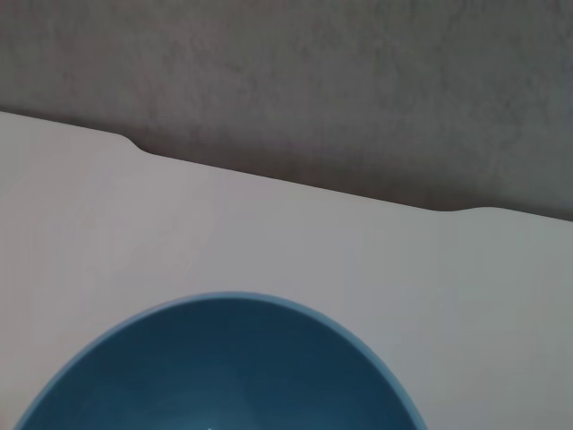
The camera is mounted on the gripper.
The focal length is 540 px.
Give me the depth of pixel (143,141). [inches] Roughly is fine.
25 inches
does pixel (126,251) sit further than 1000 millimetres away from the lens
No
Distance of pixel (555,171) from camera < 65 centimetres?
Yes
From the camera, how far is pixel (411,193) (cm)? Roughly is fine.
56 centimetres
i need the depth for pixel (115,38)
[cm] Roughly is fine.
55 centimetres
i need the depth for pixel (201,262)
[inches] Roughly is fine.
18 inches
